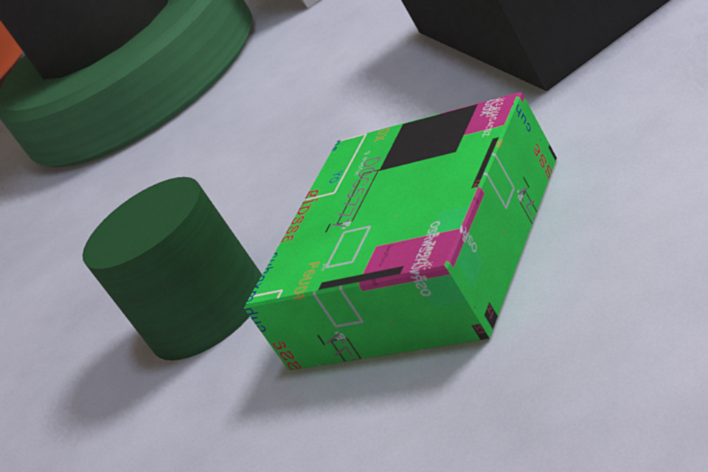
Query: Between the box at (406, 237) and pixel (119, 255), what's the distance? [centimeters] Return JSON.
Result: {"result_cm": 10.6}
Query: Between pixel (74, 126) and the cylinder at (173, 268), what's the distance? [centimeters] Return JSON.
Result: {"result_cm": 21.5}
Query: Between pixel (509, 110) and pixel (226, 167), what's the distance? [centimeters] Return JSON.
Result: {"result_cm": 17.9}
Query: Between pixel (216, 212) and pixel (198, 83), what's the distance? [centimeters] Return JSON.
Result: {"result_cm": 19.4}
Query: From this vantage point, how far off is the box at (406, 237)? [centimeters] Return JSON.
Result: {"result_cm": 40.4}
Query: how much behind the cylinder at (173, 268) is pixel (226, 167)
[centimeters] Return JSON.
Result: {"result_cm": 12.5}
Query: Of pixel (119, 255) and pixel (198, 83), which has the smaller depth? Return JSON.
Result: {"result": "pixel (119, 255)"}
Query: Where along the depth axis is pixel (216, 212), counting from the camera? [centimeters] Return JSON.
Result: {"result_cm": 47.2}
